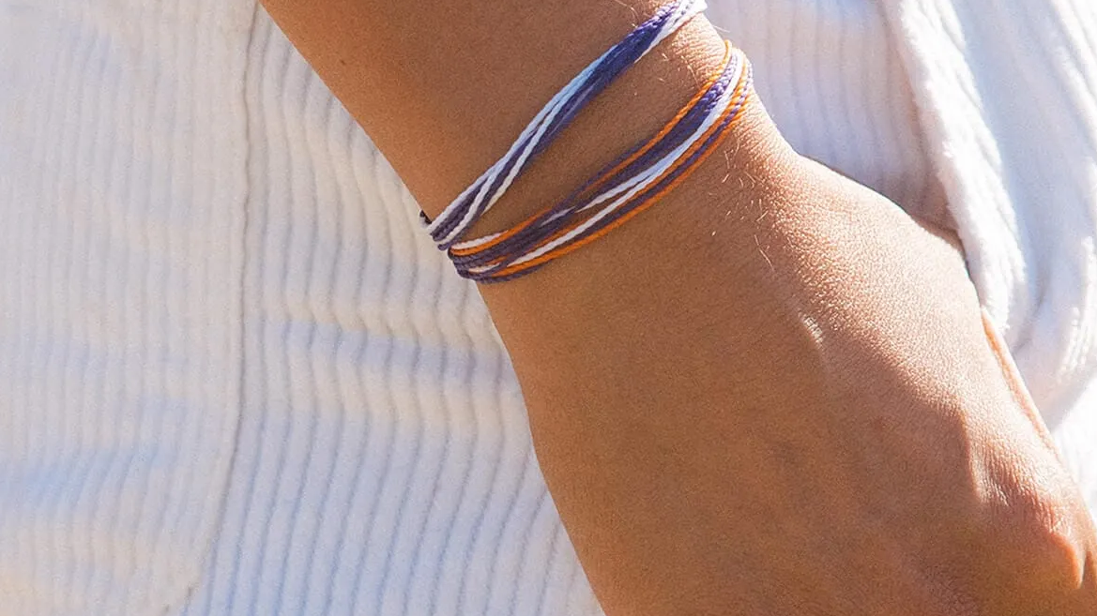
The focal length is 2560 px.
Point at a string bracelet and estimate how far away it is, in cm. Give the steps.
Location: (616, 184)
Opposite edges: (477, 280), (751, 88)
Span in the image = sqrt((751 - 477)^2 + (280 - 88)^2) = 335 px
Real span: about 5.3 cm
Depth = focal length * real span / span in the image = 2560 * 5.3 / 335 = 40.5 cm
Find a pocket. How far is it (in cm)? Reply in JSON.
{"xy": [79, 280], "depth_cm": 47.5}
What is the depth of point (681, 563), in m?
0.405
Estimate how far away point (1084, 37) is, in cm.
46.6
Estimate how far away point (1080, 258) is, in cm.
45.5
